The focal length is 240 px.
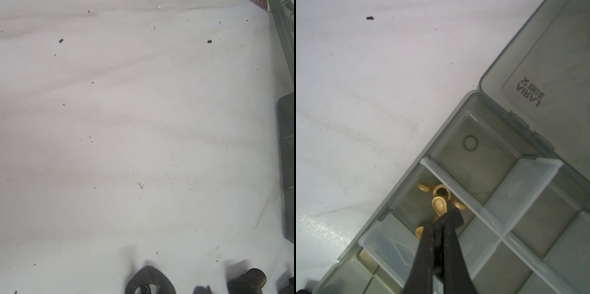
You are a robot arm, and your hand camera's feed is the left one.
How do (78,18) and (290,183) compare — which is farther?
(290,183)

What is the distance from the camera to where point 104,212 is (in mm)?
172

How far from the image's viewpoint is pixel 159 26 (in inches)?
10.79

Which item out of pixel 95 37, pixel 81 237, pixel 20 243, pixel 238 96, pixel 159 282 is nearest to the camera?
pixel 20 243

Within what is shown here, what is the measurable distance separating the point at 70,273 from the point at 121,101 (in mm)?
136

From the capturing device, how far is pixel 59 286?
136mm

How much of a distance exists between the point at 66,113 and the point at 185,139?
0.129 metres

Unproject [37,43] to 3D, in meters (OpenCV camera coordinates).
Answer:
(-0.080, -0.072, 0.167)

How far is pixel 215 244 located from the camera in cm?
24.9

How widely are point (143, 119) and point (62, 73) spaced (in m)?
0.082

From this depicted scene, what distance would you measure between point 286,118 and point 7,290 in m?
0.396

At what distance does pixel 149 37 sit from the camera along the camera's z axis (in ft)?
0.844

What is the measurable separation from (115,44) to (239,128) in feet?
0.602

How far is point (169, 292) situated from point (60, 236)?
0.090 metres

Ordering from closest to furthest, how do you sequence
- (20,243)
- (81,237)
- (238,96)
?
(20,243) → (81,237) → (238,96)

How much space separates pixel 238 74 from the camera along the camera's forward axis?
14.29 inches

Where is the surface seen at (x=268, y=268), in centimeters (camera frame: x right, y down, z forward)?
(12.5, 12.5, 30.0)

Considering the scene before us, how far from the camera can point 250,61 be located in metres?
0.396

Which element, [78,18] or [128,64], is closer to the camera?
[78,18]

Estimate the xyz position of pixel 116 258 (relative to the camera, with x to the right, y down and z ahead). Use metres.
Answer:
(-0.023, 0.076, 0.170)

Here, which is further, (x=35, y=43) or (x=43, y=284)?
(x=35, y=43)

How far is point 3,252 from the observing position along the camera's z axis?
11.7 centimetres

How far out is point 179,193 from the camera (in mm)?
233
